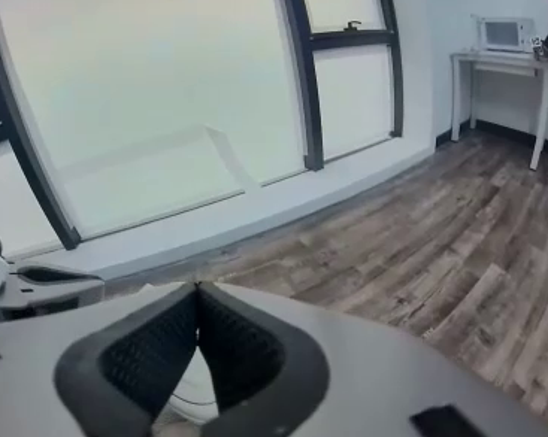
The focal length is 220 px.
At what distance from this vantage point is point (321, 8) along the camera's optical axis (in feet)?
3.681

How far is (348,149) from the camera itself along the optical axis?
1.771m

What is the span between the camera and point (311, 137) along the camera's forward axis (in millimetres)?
1457

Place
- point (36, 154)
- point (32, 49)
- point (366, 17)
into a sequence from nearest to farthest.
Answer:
point (32, 49), point (36, 154), point (366, 17)

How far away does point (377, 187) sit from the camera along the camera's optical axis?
4.965 feet

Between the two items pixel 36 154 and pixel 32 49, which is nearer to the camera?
pixel 32 49

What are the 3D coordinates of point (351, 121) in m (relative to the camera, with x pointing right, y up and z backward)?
(0.617, 0.698, -1.657)

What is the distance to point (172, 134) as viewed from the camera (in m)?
1.099

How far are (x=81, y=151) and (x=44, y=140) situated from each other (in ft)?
0.780

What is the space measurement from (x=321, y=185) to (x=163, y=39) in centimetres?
124.2

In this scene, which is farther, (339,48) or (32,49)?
(339,48)

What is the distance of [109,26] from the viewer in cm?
65.2

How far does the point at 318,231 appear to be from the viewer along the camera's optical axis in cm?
123.0

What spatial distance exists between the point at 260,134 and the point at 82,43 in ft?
3.792

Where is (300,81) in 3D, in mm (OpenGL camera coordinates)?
(208, 819, -1265)

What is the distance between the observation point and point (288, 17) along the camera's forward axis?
104.1 cm

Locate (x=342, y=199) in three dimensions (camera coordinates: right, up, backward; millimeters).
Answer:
(421, 110, -1435)

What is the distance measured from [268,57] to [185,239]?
3.756ft

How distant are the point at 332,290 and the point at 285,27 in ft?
4.616

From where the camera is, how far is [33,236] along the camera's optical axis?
927 mm

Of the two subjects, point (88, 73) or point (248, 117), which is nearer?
point (88, 73)

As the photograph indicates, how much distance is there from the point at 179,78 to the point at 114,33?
43.2 cm

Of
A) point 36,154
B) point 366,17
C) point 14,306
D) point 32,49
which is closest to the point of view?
point 14,306
